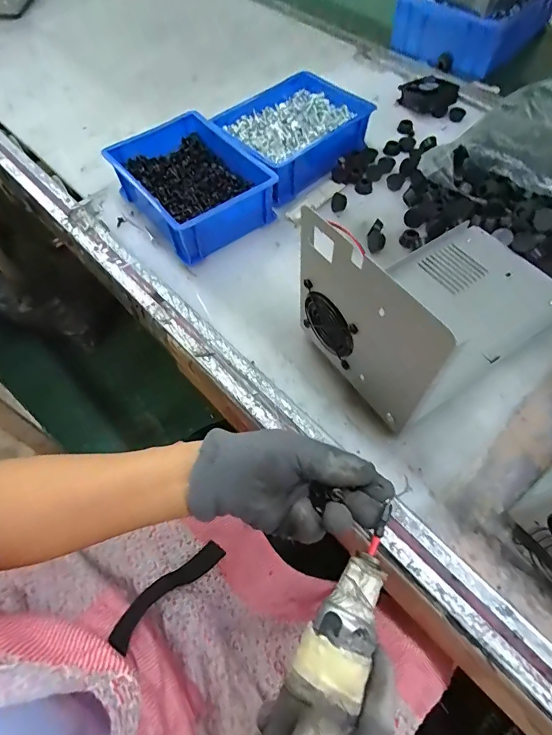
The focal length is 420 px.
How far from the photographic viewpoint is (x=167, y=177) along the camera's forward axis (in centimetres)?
56.6

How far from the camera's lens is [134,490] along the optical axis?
11.87 inches

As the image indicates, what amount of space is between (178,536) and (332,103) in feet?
2.083

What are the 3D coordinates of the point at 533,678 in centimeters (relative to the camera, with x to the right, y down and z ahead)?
(18.7, 22.6, 30.3)

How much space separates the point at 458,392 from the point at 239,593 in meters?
0.347

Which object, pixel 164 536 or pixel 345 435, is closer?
pixel 345 435

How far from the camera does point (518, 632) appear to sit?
0.317 meters

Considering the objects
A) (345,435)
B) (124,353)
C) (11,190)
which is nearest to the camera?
(345,435)

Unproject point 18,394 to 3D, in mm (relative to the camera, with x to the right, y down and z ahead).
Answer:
(-852, 88, 1378)

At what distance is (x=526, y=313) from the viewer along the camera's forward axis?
1.491ft

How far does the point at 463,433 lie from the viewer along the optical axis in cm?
39.6

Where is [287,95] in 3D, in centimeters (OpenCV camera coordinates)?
(1.8, -42.0, 64.1)

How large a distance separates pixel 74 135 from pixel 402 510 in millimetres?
733

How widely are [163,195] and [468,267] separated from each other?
0.392m

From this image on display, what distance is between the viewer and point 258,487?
0.302m

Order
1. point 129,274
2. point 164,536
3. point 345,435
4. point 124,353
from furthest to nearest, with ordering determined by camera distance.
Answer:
1. point 124,353
2. point 129,274
3. point 164,536
4. point 345,435

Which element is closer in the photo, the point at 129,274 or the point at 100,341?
the point at 129,274

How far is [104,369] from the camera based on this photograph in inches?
54.41

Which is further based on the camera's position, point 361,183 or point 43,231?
point 43,231

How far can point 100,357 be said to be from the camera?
4.518 ft

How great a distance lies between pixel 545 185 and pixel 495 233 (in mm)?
74

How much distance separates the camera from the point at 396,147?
626 millimetres

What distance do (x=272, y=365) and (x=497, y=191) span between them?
0.376m
